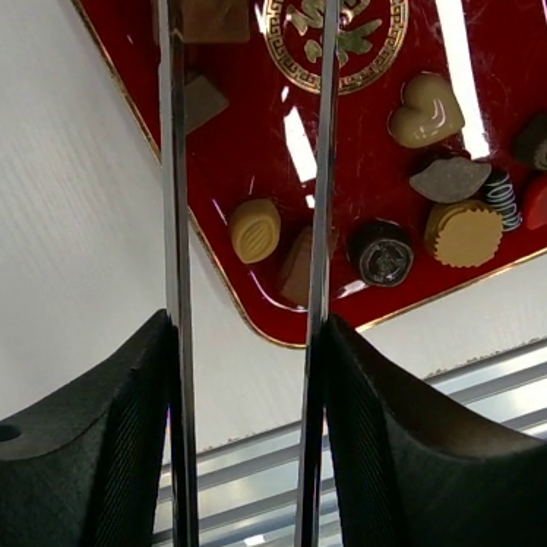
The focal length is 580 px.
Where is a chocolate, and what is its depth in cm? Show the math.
Location: (379, 247)
Endpoints: (348, 253), (413, 253)
Span in the image = 413 - 348 = 65 px
Real span ≈ 2.7 cm
Distance = focal length * real span / span in the image = 580 * 2.7 / 65 = 24.1 cm
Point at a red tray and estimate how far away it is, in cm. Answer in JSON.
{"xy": [459, 8], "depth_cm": 21.6}
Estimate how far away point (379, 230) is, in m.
0.244
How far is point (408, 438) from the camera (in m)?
0.072
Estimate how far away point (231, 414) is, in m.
0.291
